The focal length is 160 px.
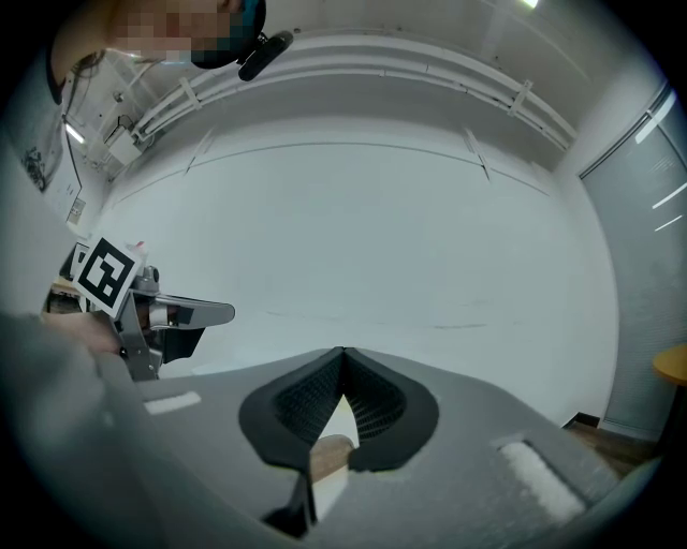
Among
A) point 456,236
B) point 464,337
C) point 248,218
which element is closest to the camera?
point 464,337

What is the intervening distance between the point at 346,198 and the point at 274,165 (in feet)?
1.792

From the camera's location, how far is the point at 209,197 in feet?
2.784

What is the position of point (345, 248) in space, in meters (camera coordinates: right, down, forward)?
(0.007, -0.107, 0.707)

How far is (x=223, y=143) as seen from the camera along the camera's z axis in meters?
1.011

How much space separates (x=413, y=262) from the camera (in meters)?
0.674

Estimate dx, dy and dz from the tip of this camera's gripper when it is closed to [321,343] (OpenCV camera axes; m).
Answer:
(-0.082, 0.234, 0.511)

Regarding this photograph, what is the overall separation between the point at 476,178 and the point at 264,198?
129.2 cm

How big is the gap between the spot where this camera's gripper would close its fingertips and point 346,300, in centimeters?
55.1

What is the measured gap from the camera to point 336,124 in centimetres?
95.0

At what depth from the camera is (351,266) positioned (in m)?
0.686

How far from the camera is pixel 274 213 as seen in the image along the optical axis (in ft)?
2.533

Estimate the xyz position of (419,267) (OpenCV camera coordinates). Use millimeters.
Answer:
(328, -21, 667)

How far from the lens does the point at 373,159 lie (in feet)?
2.716

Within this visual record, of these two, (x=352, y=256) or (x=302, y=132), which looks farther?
(x=302, y=132)

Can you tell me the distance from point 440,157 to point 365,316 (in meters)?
1.082

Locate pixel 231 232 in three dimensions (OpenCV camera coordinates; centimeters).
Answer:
(-60.9, -21.9, 76.7)

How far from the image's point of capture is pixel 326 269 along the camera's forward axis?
0.689 meters

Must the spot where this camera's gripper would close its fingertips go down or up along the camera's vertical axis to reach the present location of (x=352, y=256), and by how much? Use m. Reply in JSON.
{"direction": "up", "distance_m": 0.121}

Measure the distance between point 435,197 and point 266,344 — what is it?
1.084 metres

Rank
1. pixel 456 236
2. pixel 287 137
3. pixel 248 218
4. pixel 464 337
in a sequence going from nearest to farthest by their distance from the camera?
1. pixel 464 337
2. pixel 456 236
3. pixel 248 218
4. pixel 287 137

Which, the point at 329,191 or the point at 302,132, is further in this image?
the point at 302,132

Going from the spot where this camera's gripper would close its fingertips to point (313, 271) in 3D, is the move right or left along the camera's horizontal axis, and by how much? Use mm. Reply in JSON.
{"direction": "left", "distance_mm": 120}

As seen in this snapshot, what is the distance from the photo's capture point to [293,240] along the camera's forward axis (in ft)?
2.393

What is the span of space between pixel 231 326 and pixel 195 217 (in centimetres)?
78.3

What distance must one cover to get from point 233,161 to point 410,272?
1.392 metres
